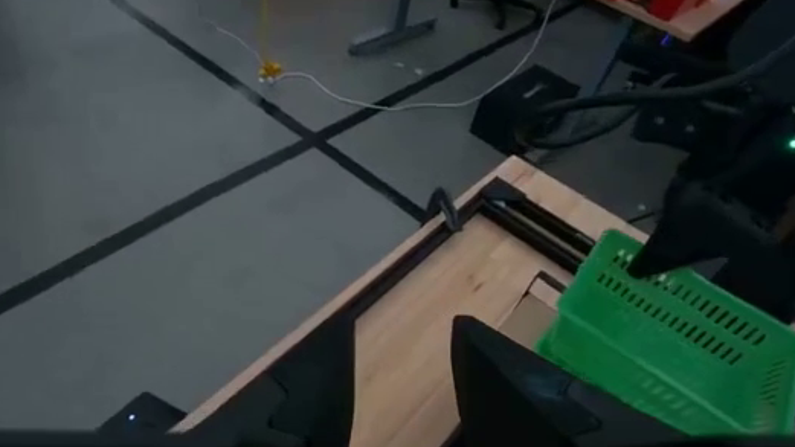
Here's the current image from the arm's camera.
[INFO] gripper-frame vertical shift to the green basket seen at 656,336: 6 in down
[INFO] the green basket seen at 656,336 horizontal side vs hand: Right
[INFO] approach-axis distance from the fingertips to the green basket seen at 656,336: 11 in
